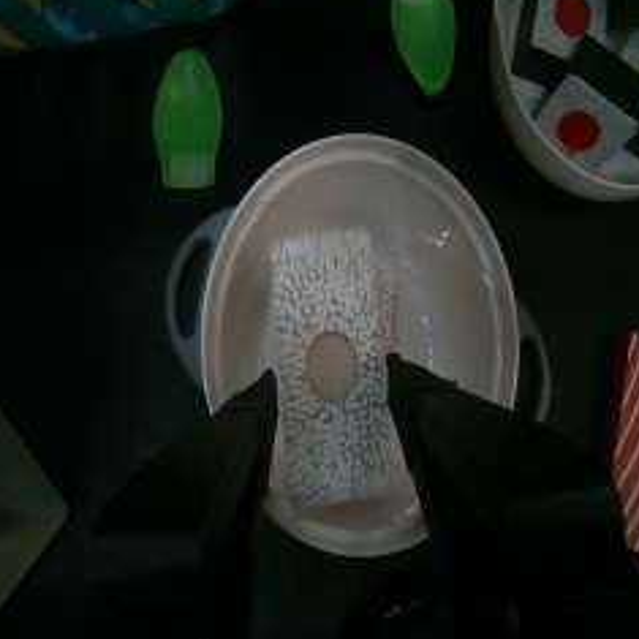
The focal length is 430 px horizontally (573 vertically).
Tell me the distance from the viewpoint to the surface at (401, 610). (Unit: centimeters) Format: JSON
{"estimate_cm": 20.2}
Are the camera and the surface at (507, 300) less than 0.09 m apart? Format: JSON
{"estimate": false}
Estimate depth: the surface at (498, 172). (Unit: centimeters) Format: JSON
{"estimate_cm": 24.2}
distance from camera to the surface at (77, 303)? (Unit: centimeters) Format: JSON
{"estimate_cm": 22.7}
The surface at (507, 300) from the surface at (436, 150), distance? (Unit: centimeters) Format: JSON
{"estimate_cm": 9.6}
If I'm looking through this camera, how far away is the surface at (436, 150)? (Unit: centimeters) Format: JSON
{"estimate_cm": 24.3}
